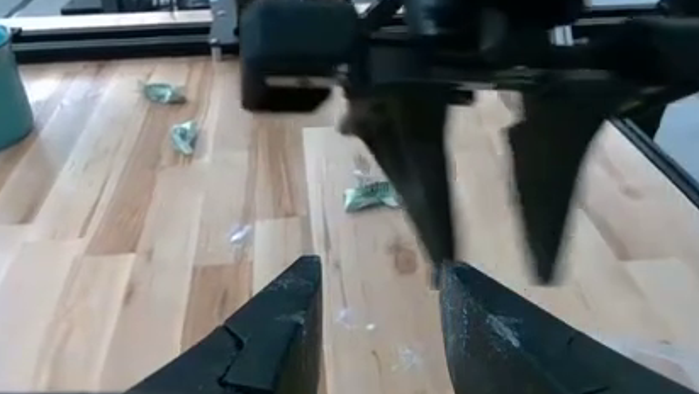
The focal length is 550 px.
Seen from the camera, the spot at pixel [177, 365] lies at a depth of 2.5 inches.
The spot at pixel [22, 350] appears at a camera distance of 13.2 inches.
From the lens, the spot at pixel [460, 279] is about 3.8 inches away.
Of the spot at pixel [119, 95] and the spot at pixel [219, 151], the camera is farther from the spot at pixel [119, 95].
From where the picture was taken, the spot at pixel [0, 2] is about 134.1 inches away.
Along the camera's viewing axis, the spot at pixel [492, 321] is 3.1 inches out.
